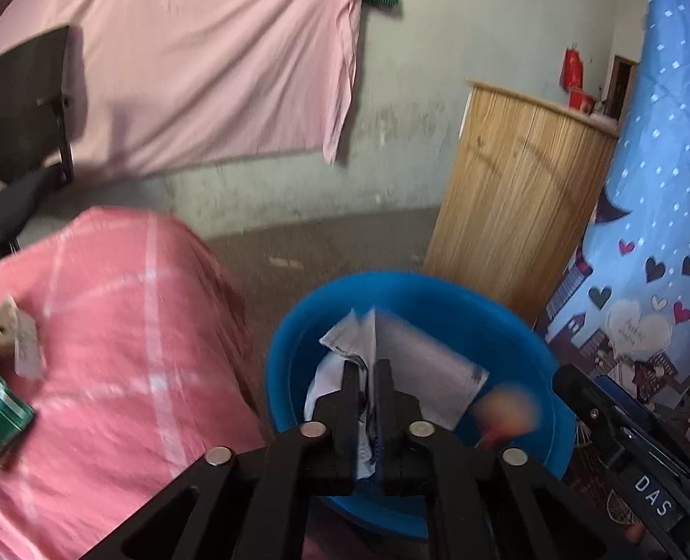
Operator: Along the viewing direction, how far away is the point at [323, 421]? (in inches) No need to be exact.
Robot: 3 in
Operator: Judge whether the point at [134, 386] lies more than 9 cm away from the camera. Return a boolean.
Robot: True
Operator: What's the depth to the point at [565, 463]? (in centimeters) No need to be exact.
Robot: 15 cm
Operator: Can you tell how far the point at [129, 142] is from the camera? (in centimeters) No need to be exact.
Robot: 75 cm
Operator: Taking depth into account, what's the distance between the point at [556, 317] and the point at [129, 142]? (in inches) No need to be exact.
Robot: 47 in
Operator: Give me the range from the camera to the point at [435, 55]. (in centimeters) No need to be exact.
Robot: 111 cm
